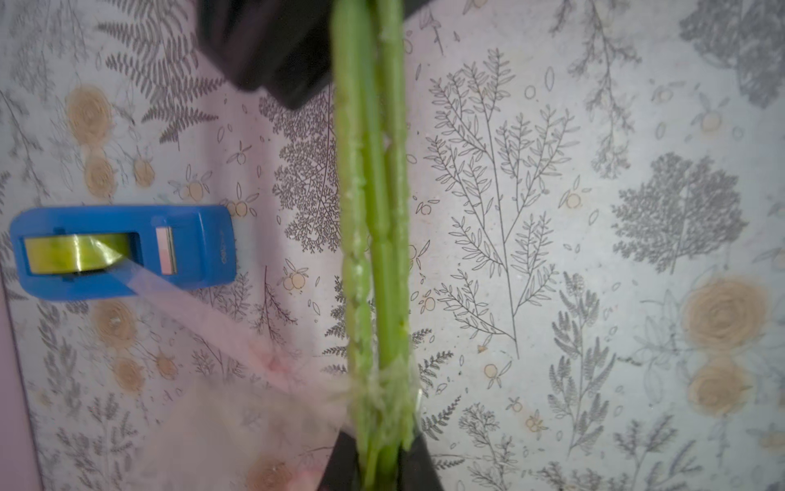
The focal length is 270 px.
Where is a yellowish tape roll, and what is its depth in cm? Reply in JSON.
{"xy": [58, 254], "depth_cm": 14.8}
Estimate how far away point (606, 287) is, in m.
0.16
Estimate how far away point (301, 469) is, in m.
0.20
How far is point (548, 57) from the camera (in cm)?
15.1
